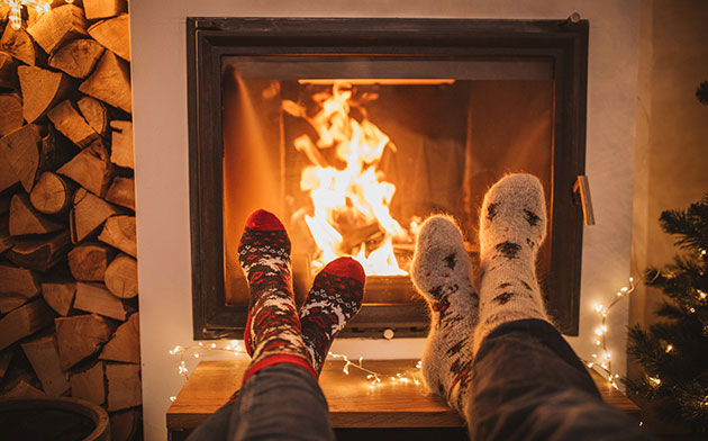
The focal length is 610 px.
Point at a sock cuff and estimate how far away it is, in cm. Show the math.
Pixel: (278, 361)
Edge pixels: (246, 370), (309, 362)
Apparent size = √((309 − 246)² + (370 − 362)²) = 64 px
Actual size ≈ 7.1 cm
Distance = focal length × actual size / apparent size = 610 × 7.1 / 64 = 67.7 cm
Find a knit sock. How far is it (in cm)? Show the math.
Pixel: (446, 307)
Edge pixels: (437, 215), (462, 413)
Apparent size = √((462 − 437)² + (413 − 215)²) = 200 px
Actual size ≈ 31.4 cm
Distance = focal length × actual size / apparent size = 610 × 31.4 / 200 = 95.8 cm
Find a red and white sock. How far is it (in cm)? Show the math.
Pixel: (270, 297)
Edge pixels: (261, 209), (279, 362)
Apparent size = √((279 − 261)² + (362 − 209)²) = 154 px
Actual size ≈ 23.2 cm
Distance = focal length × actual size / apparent size = 610 × 23.2 / 154 = 91.9 cm
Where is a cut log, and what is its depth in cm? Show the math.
Pixel: (110, 82)
Edge pixels: (101, 56), (128, 113)
Apparent size = √((128 − 101)² + (113 − 56)²) = 63 px
Actual size ≈ 10.4 cm
Distance = focal length × actual size / apparent size = 610 × 10.4 / 63 = 100.7 cm
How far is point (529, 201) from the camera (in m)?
1.007
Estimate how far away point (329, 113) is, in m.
1.059
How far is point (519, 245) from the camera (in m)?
0.959
